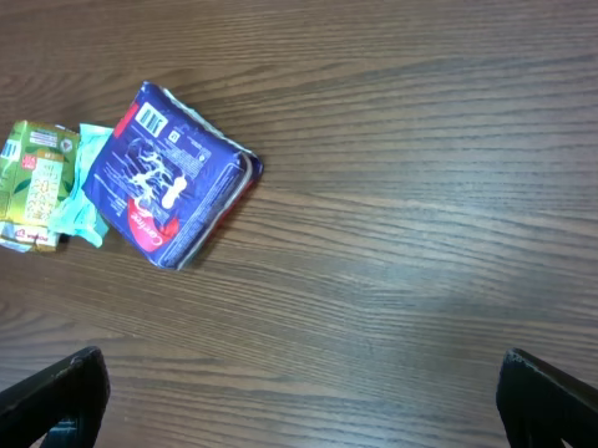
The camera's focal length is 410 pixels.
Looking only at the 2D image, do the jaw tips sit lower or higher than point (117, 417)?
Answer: The jaw tips are higher in the 2D image.
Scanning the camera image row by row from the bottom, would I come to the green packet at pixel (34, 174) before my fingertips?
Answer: No.
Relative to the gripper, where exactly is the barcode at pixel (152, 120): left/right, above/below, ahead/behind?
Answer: Looks like 13.2 cm left, 0.6 cm up and 28.7 cm forward.
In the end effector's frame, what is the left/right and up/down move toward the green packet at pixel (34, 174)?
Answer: In the tool frame, pointing the fingers straight at the green packet at pixel (34, 174) calls for a shift of 28.1 cm left and 5.8 cm down.
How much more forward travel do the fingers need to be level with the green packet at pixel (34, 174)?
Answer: About 32.8 cm along the axis.
